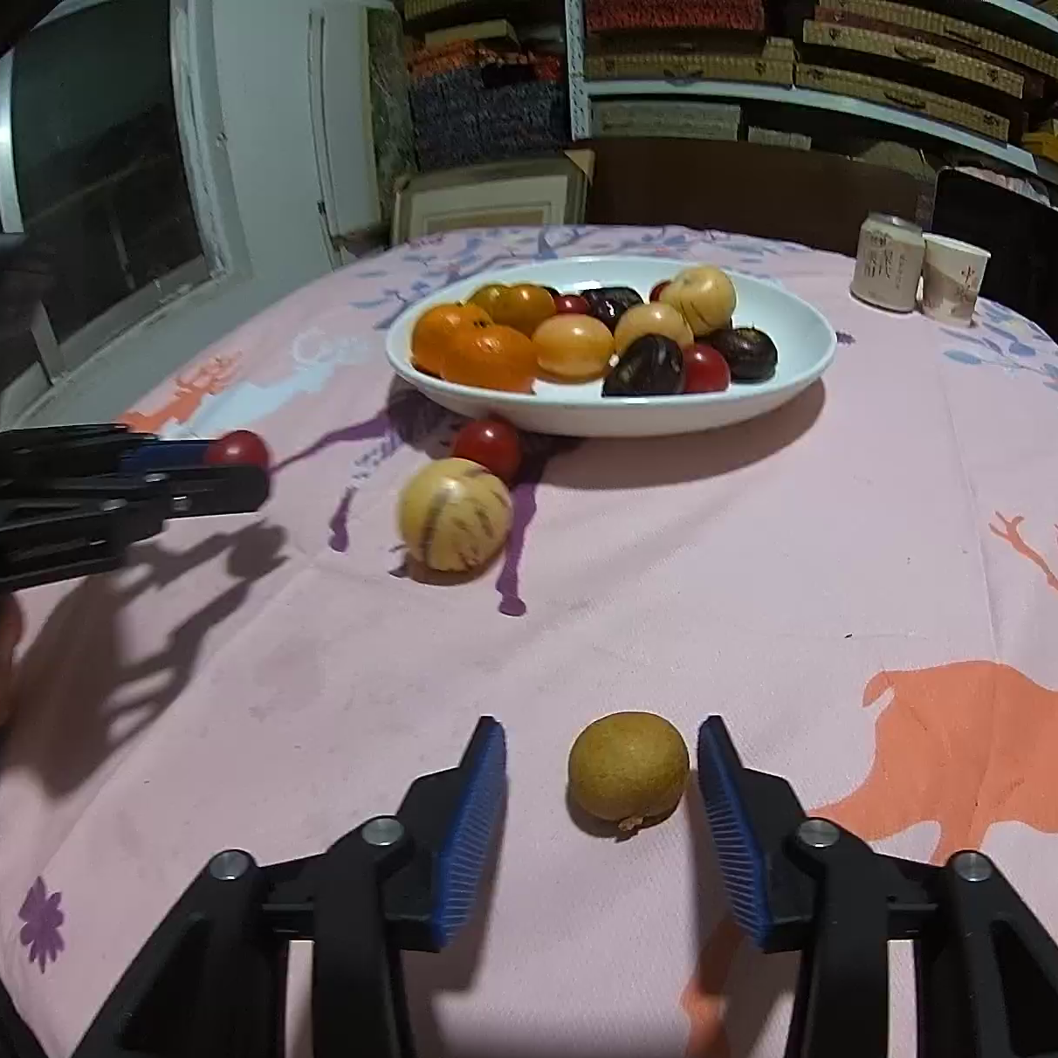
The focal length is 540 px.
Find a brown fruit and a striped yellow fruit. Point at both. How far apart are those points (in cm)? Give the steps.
Brown fruit: at (628, 769), depth ≈ 11.4 cm
Striped yellow fruit: at (453, 516), depth ≈ 17.5 cm
Offset across the image ≈ 8.6 cm
Depth offset = 17.5 − 11.4 = 6.1 cm
Distance = √(offset across the image² + depth offset²) = √(8.6² + 6.1²) = 10.5 cm
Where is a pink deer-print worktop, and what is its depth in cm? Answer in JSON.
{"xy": [773, 568], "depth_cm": 18.4}
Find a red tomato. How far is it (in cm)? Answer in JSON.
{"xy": [488, 446], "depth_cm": 20.4}
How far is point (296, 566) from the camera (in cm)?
19.5
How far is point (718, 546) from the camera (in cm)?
19.3
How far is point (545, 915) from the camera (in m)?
0.11
